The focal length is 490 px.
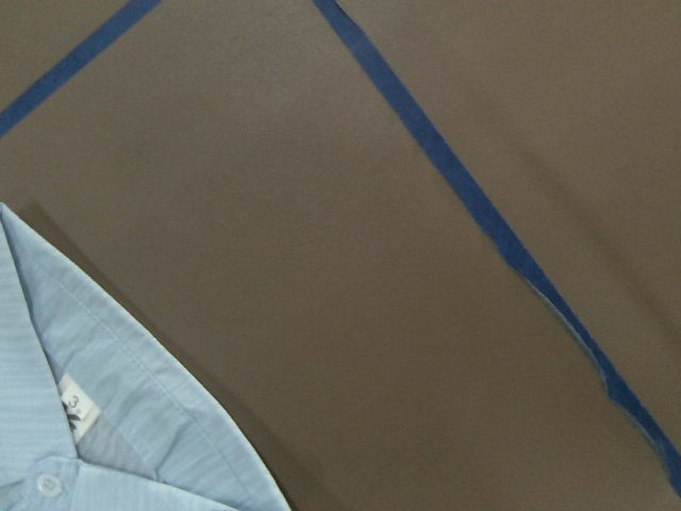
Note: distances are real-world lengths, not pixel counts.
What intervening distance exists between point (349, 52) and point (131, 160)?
11.1 cm

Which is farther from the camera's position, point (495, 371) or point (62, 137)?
point (62, 137)

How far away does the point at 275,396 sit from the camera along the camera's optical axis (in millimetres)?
218

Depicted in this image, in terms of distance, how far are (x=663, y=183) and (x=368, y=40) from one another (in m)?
0.136

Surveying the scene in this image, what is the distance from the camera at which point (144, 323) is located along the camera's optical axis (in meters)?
0.227

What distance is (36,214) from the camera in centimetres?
23.4

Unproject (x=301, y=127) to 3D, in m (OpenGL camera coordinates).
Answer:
(-0.018, 0.056, -0.218)

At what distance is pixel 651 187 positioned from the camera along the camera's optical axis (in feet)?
0.653

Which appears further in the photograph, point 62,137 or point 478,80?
point 62,137

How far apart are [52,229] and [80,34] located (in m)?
0.093

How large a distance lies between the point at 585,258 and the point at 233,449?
17.0 cm

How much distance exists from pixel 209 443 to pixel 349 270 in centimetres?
9.7

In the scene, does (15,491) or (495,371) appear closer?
(495,371)

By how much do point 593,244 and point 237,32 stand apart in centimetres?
17.9

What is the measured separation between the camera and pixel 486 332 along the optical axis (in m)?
0.207

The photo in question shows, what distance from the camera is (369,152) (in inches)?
8.43

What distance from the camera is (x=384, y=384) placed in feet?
0.695

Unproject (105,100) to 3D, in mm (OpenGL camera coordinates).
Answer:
(-110, 72, -230)

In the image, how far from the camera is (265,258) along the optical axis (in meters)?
0.220

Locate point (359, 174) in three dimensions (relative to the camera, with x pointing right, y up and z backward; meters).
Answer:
(0.008, 0.035, -0.214)

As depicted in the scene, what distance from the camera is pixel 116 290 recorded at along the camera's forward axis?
0.229 meters
